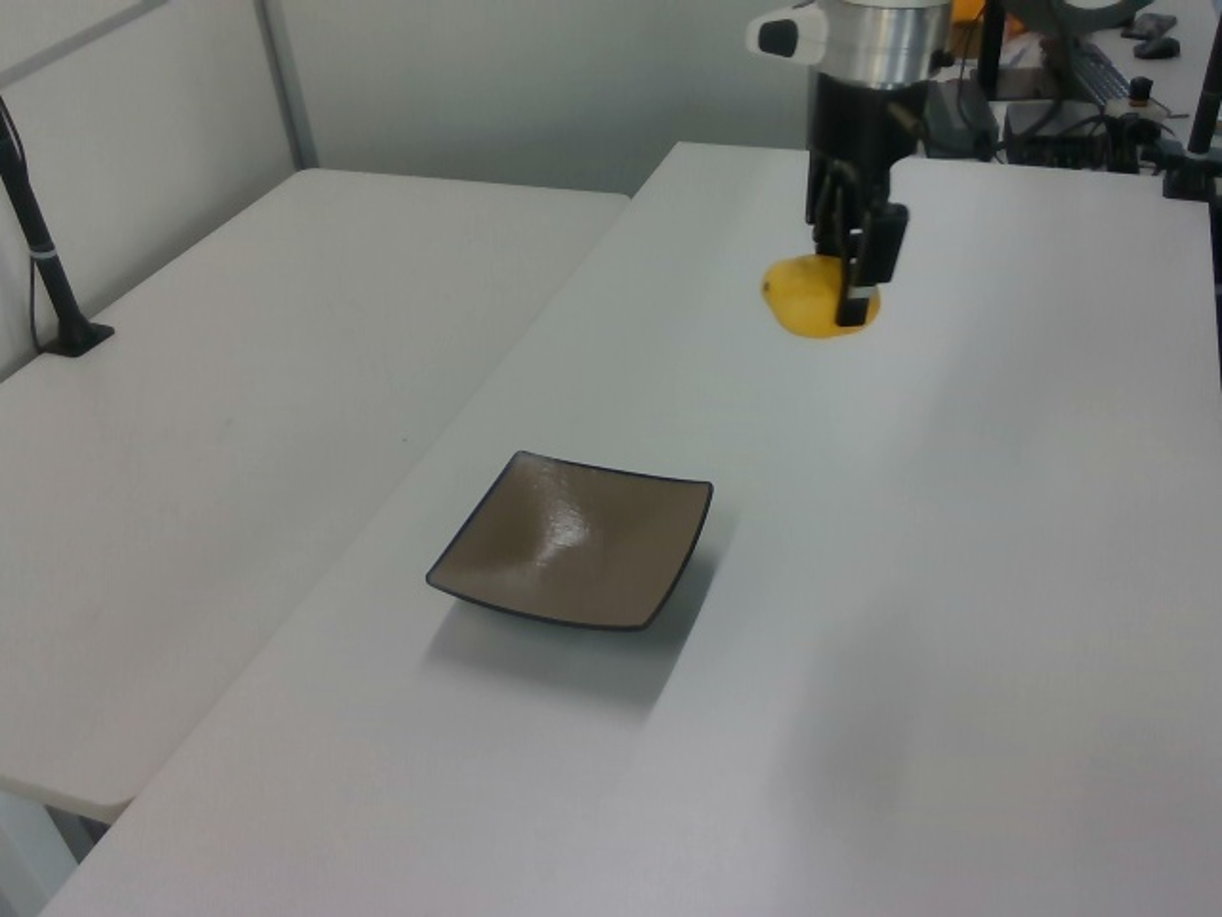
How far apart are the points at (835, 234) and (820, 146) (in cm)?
10.2
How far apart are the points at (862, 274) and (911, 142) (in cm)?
9.4
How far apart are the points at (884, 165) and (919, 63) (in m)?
0.070
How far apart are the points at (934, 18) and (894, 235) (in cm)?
14.0
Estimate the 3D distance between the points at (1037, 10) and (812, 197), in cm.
25.9
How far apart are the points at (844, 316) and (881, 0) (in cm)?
22.4
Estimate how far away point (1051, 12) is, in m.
0.660
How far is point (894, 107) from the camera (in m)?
0.777
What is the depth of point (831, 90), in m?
0.786
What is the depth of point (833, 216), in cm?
87.8
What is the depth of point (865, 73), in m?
0.756
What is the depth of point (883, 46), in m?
0.744
